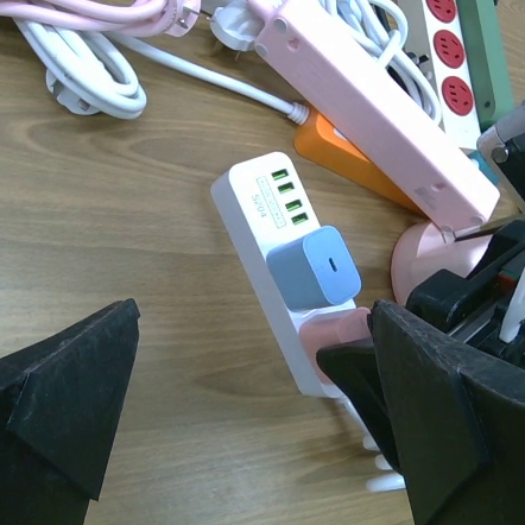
Is the pink power strip @ (365, 86) less than 0.03 meters in width? Write 1 for yes and 0 for no. 0
Relative to the orange block @ (347, 163), where is the pink power strip @ (365, 86) along the camera's left/right, up/down and forward/back axes? Give it in metres. right by 0.002, up by 0.037, back by 0.055
